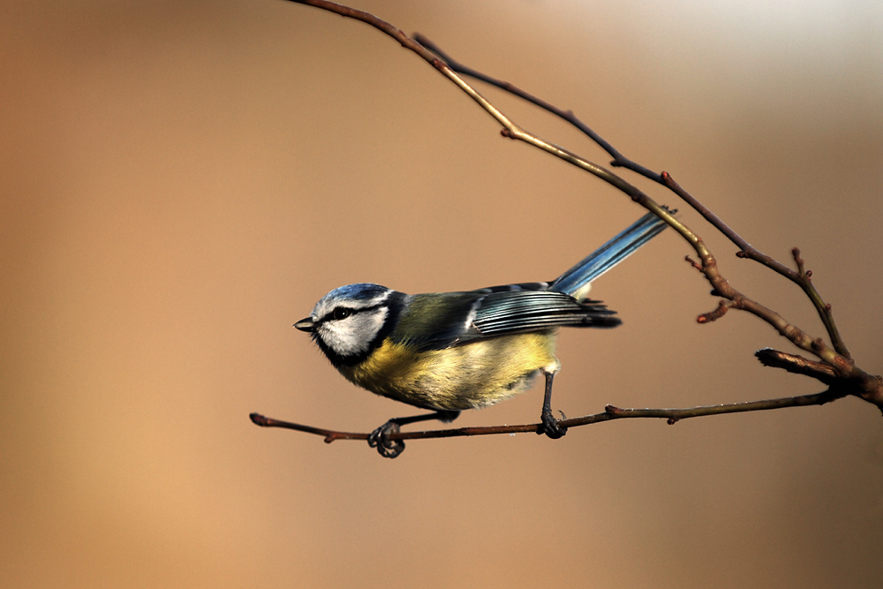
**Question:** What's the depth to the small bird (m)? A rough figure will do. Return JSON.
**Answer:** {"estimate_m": 0.27}

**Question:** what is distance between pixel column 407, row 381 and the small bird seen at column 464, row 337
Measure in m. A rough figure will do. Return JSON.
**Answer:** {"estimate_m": 0.02}

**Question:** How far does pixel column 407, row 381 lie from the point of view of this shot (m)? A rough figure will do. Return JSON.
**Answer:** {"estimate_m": 0.26}

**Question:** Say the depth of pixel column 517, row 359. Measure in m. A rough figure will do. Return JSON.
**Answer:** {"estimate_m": 0.27}

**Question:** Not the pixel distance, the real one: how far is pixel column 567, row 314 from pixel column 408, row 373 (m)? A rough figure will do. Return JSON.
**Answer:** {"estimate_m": 0.05}

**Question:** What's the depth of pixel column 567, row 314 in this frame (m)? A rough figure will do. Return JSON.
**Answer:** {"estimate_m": 0.25}

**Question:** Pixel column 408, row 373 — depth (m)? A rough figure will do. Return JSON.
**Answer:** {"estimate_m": 0.26}

